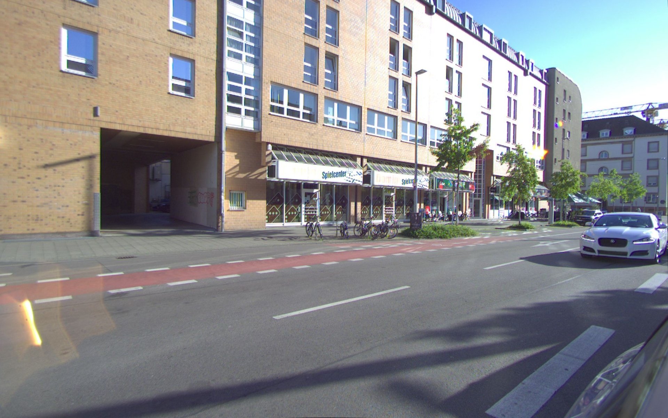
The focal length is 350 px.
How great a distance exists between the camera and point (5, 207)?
40.4 ft

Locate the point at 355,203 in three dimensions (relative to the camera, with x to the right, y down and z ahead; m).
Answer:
(1.83, -0.11, 24.52)

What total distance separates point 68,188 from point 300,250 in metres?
9.53

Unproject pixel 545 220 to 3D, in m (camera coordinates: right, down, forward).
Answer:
(22.67, 1.56, 36.33)

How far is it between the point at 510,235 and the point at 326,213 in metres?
11.0

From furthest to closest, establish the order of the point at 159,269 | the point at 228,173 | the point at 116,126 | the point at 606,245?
the point at 228,173
the point at 116,126
the point at 606,245
the point at 159,269

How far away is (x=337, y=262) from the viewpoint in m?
9.39

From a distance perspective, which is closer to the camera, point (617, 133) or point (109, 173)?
point (109, 173)

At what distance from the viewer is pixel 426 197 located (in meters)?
29.9

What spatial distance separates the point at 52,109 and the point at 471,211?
115ft

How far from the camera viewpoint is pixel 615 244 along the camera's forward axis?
9891 mm

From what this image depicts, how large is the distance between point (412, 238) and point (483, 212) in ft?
76.8

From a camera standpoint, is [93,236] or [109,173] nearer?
[93,236]

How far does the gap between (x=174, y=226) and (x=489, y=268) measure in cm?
1506

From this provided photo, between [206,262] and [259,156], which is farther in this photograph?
[259,156]

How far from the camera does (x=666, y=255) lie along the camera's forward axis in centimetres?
1110

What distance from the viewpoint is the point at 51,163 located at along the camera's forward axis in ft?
43.0

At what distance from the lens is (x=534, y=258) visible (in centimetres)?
1037

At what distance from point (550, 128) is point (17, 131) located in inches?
2138

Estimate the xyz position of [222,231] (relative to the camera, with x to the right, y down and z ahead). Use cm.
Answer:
(-525, 126, 1692)

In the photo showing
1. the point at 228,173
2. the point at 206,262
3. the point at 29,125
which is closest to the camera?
the point at 206,262

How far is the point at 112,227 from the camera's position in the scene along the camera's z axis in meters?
16.4

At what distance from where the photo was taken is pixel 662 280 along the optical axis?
23.5ft
